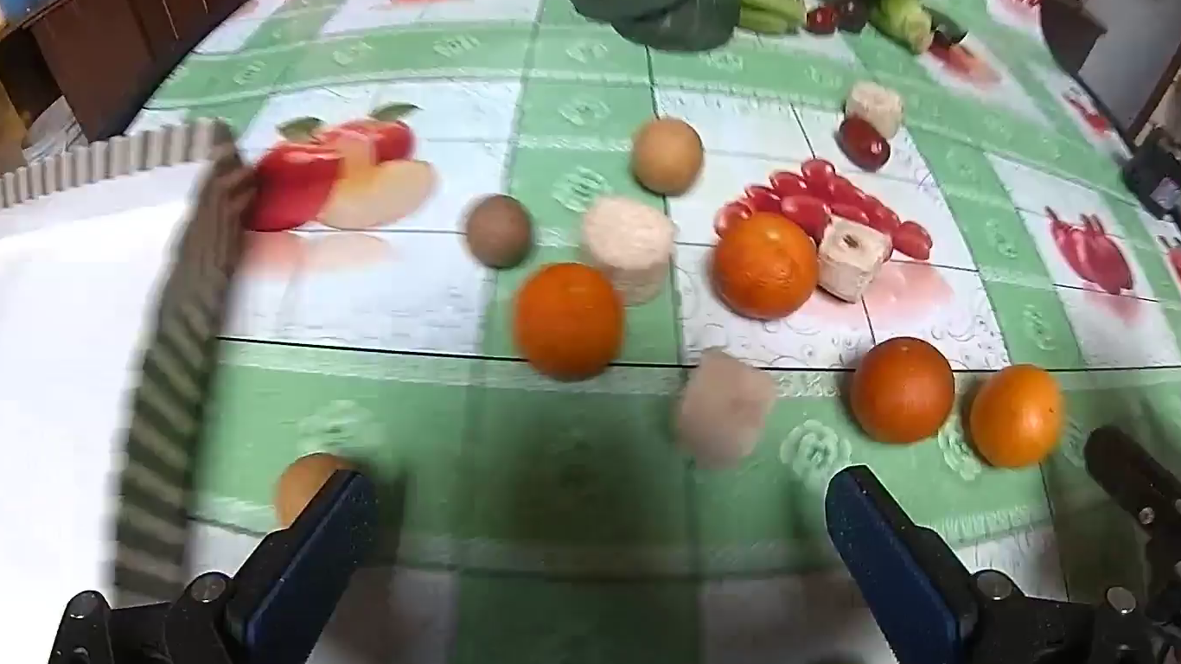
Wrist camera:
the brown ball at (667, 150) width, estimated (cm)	2.5
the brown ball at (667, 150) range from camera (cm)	17.3
